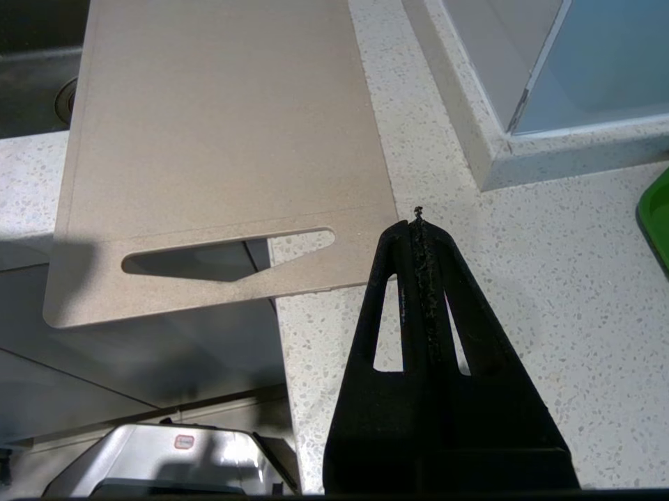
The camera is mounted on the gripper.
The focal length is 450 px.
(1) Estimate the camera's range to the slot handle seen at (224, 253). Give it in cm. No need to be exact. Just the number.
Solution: 34
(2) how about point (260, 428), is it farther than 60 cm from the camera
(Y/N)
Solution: Y
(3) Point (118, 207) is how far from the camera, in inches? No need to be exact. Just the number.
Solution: 14
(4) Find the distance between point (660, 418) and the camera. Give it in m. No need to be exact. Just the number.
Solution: 0.27
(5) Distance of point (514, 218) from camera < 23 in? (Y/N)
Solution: Y
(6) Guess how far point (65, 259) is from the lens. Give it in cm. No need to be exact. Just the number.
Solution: 34
